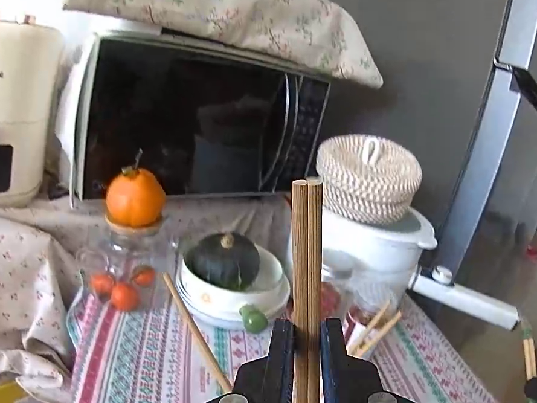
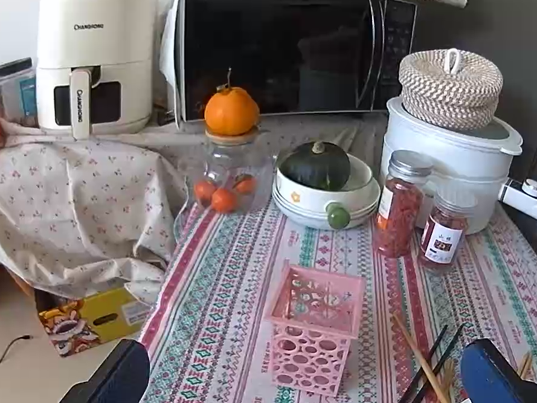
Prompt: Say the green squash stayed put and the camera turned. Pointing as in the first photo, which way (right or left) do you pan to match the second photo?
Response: left

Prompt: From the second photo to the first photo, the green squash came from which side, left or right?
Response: right

